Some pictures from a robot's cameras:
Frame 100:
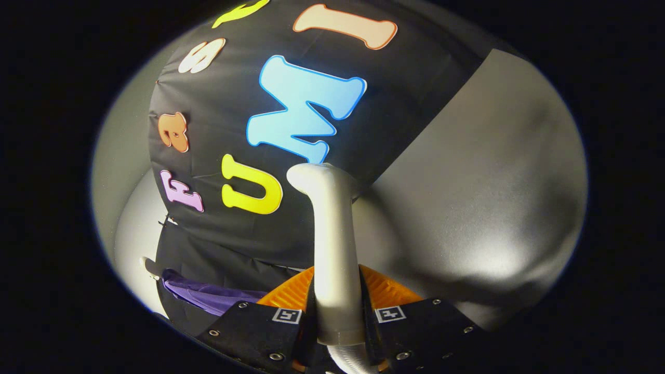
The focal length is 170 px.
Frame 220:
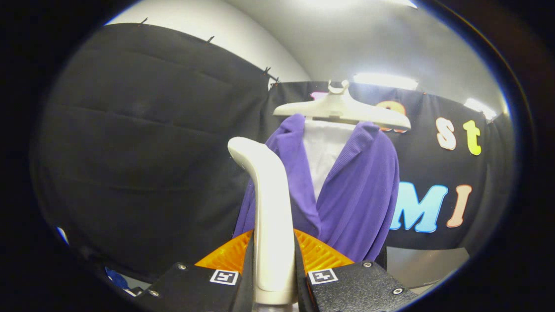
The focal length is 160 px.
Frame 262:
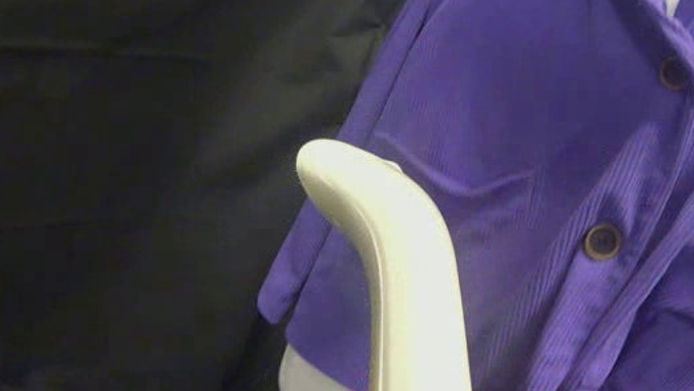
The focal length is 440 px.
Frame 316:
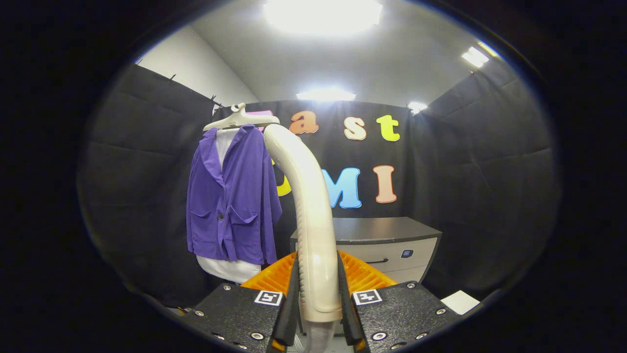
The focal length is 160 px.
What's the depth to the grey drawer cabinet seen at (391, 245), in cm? 39.9
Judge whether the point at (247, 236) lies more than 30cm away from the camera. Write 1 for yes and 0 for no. 1
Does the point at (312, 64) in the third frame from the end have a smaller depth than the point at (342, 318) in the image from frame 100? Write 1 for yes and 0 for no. 0
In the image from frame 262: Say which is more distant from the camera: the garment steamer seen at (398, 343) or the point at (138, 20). point at (138, 20)
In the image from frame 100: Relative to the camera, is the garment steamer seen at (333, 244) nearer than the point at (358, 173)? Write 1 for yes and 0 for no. 1
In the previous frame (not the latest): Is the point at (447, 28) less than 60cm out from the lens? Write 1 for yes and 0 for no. 1
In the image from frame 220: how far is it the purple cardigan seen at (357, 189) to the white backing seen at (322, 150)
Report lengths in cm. 12.6
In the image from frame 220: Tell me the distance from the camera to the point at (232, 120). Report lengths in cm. 96.7
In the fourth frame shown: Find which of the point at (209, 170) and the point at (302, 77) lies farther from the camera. point at (302, 77)
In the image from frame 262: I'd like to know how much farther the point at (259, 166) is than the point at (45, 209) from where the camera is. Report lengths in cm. 25.0
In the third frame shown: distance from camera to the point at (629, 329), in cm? 19.2
